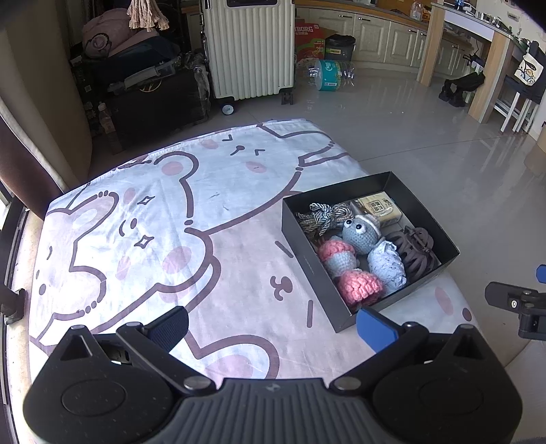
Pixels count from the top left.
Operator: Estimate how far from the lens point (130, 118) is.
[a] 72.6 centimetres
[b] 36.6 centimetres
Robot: [a] 72.6 centimetres
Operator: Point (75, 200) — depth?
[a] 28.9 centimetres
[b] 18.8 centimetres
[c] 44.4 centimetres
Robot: [c] 44.4 centimetres
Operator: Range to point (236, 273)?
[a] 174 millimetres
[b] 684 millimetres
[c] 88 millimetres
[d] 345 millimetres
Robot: [d] 345 millimetres
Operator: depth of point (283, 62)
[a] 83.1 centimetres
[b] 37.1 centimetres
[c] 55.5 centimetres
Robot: [a] 83.1 centimetres
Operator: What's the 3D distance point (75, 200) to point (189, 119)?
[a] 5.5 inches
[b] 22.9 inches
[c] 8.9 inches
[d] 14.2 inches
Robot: [b] 22.9 inches
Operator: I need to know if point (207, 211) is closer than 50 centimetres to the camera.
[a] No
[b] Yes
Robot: [b] Yes
